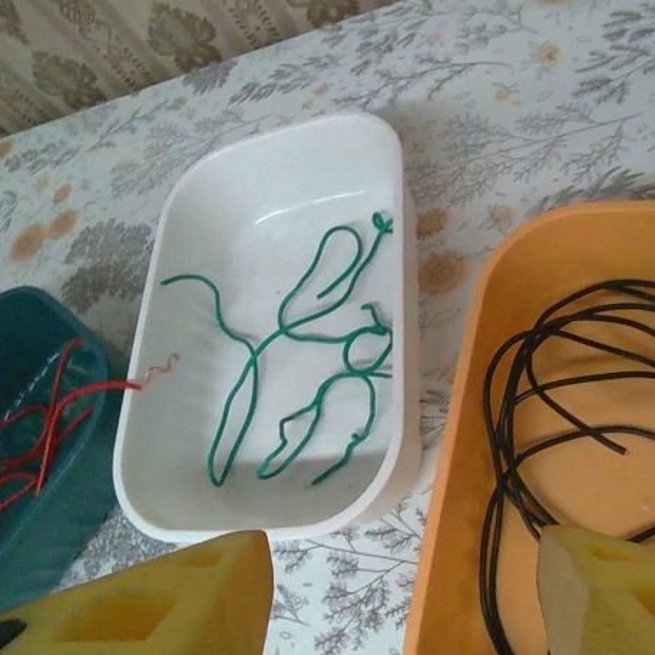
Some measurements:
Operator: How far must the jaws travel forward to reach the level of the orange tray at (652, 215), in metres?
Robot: roughly 0.176 metres
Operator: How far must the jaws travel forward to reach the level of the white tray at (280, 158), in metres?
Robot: roughly 0.312 metres
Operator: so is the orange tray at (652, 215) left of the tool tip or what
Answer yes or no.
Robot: no
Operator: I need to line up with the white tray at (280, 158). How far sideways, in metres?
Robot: left by 0.076 metres
